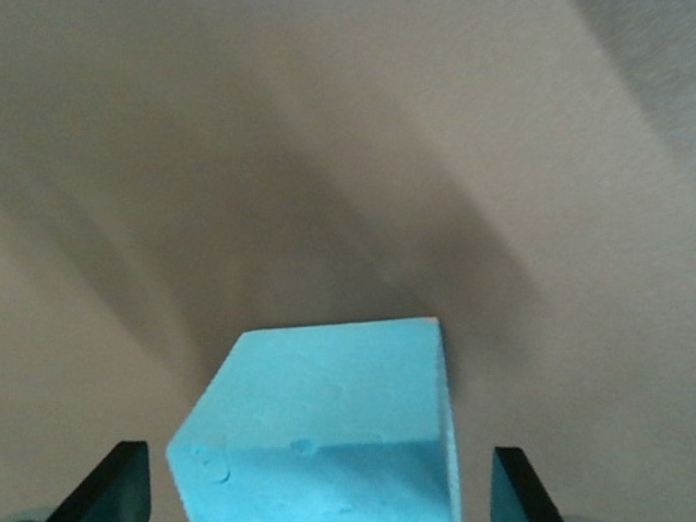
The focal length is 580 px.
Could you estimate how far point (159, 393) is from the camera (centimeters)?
21.0 cm
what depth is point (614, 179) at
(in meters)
0.137 m
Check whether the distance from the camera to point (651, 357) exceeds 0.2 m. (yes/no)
no
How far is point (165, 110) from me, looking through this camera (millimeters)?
161 mm
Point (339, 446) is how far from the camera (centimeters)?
11.7 cm
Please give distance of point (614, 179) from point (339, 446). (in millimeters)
89 mm
